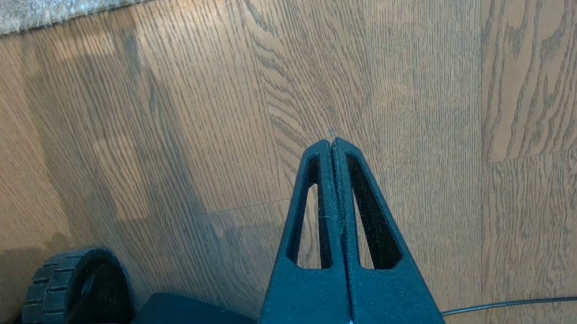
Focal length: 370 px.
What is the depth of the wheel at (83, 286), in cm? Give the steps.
Real span ≈ 12.8 cm
Edges: (27, 288), (127, 285)
Span in the image = sqrt((127 - 27)^2 + (288 - 285)^2) = 100 px
Distance from the camera = focal length * real span / span in the image = 370 * 12.8 / 100 = 47.4 cm
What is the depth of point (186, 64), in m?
0.425
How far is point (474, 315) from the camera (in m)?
0.568
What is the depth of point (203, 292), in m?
0.564
